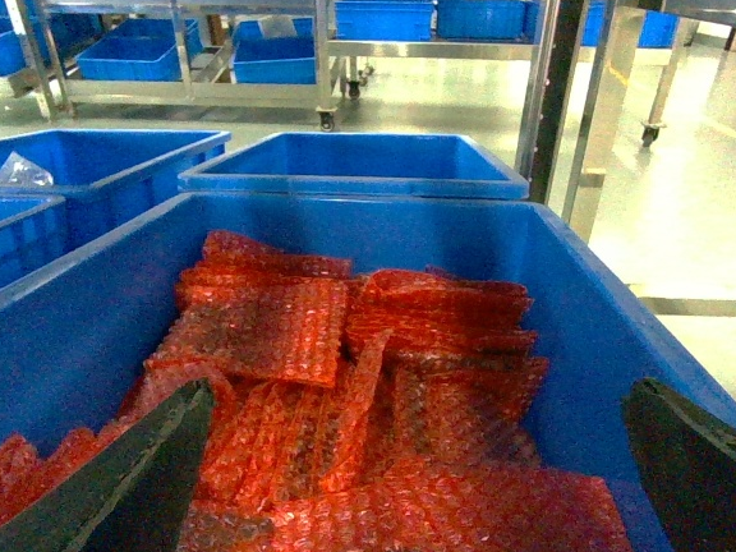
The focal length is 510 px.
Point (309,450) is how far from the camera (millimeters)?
About 295 millimeters.
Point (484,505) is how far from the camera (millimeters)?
About 225 millimeters.
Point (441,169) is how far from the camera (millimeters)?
About 931 millimeters.
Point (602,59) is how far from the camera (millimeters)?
About 663 millimeters.
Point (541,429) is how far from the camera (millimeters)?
About 379 millimeters.
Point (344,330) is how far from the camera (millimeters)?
About 392 millimeters.
